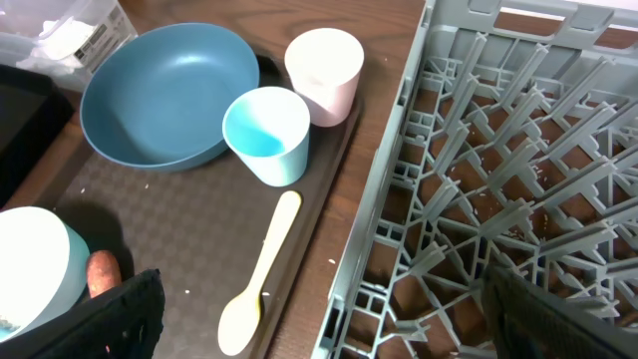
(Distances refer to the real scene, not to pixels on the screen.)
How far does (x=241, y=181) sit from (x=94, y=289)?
0.168 metres

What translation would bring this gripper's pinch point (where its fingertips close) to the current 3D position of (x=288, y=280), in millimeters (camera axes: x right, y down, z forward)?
(-25, 61, 208)

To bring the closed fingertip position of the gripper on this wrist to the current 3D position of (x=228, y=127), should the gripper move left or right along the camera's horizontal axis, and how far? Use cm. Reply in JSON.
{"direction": "left", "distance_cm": 7.7}

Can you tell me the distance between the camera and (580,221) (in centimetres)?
30.8

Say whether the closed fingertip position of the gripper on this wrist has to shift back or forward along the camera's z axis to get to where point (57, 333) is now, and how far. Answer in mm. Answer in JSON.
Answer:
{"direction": "back", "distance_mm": 35}

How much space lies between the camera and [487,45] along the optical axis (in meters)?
0.359

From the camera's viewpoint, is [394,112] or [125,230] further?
[125,230]

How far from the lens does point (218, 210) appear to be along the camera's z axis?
34.1cm

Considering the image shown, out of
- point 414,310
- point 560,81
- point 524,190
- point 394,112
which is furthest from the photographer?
point 560,81

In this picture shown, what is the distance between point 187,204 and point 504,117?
36.2cm

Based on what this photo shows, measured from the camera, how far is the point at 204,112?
39.3 cm

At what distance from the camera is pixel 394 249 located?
31.1 centimetres

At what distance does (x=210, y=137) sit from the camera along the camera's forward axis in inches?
14.79

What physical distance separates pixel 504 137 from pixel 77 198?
1.527 ft

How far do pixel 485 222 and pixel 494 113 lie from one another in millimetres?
143

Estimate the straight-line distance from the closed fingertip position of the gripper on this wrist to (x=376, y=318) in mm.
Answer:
208

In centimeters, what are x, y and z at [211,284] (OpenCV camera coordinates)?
(-10.0, 10.2, 31.0)

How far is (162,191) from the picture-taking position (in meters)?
0.355

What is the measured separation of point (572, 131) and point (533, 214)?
0.085 metres

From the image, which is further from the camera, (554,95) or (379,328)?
(554,95)

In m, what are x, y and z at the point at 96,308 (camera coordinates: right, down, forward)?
(-0.047, 0.028, 0.069)

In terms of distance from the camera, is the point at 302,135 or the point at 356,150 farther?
the point at 356,150

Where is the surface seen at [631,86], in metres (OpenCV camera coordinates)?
(0.329, -0.095, 0.335)

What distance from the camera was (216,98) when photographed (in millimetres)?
400

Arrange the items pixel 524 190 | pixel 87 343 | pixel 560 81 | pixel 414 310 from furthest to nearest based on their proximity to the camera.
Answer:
1. pixel 560 81
2. pixel 524 190
3. pixel 414 310
4. pixel 87 343

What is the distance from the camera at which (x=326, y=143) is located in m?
0.363

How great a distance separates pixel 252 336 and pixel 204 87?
0.974ft
